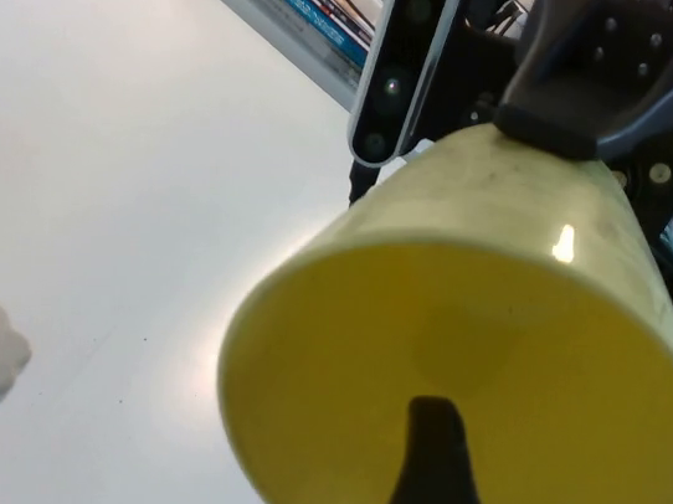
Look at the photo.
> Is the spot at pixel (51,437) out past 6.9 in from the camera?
Yes.
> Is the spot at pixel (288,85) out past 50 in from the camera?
No.
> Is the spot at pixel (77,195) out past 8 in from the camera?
Yes.
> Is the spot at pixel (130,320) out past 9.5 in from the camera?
Yes.
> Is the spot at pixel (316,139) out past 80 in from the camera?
No.
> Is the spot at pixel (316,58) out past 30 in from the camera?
Yes.
